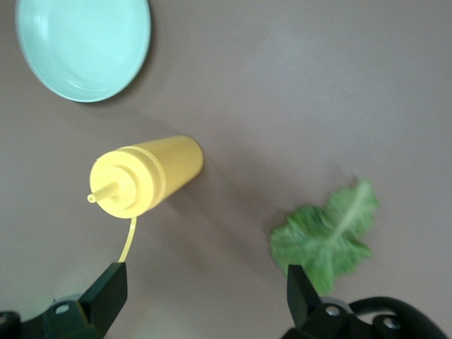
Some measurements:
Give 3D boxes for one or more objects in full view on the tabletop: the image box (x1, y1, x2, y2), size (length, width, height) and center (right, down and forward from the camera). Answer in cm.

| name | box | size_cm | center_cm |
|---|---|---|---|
| yellow squeeze bottle | [88, 136, 203, 219] | [5.9, 5.1, 18.8] | [-7.2, 0.0, 30.3] |

